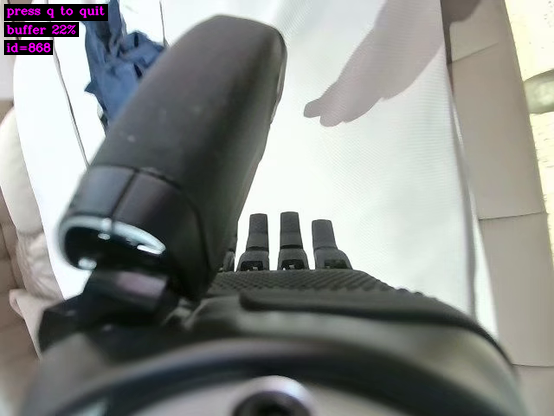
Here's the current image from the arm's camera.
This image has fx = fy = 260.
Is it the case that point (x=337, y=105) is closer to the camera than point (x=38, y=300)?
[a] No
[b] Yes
b

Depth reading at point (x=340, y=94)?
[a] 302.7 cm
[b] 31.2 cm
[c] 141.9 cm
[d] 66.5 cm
b

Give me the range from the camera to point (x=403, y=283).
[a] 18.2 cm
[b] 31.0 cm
b

